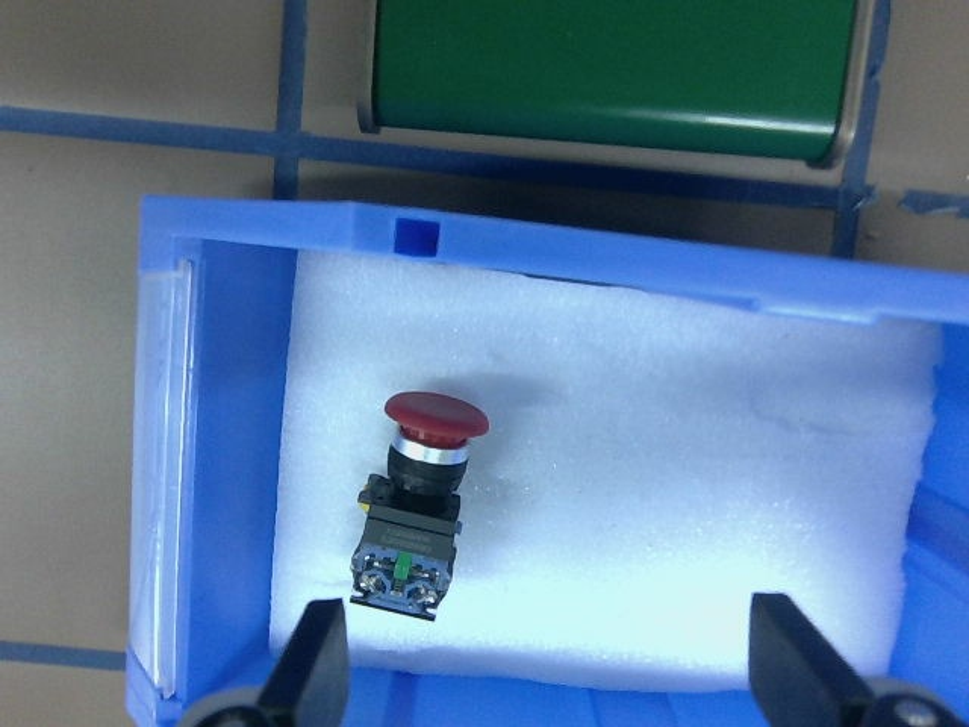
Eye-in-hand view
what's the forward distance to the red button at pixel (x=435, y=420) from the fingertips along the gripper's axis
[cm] 9.0 centimeters.
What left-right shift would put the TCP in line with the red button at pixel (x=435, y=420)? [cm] Left 3.2 centimeters.
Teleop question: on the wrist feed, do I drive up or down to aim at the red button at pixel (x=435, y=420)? Up.
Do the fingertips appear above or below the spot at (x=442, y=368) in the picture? Below.
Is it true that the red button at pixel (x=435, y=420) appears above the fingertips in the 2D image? Yes.
